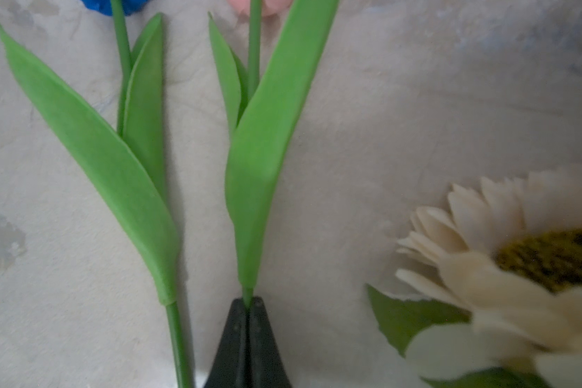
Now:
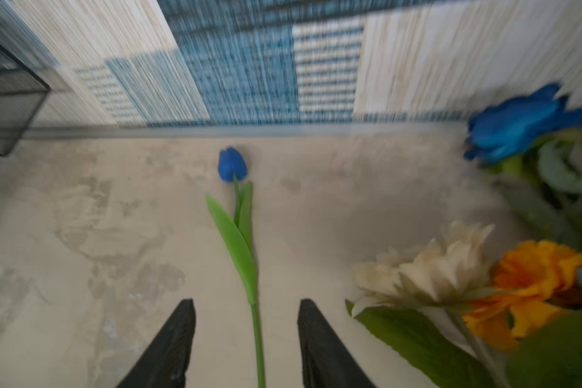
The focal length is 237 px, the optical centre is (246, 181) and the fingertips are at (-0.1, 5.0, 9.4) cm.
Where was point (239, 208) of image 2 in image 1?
[126, 87]
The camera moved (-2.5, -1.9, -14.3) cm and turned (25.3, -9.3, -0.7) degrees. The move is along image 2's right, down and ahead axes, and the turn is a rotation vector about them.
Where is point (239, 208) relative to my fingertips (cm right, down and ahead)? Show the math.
Same point in image 1: (126, 87)
Lens distortion: small
Corrected for the turn = (126, 87) rotated by (-25.3, 9.3, 0.7) degrees = (178, 198)
Shift in x = 178 - 239 = -61 px
Pixels from centre = 178 - 246 = -68 px
Depth = (focal length * move right - pixels from centre * move ahead) / shift = (237 * (-2.5) - (-68) * (-14.3)) / (-61) = (-592.5 - 972.4) / (-61) = -1564.9 / (-61) = 25.7 cm
Right of the camera = (x - centre x) * depth / focal length = (239 - 246) * 25.7 / 237 = -0.8 cm
Down from the camera = (y - centre y) * depth / focal length = (208 - 181) * 25.7 / 237 = 2.9 cm
Offset = (right, down, depth) - fingertips = (-0.8, 2.9, 25.7) - (-0.1, 5.0, 9.4) = (-0.7, -2.1, 16.3) cm
Between the fingers? no
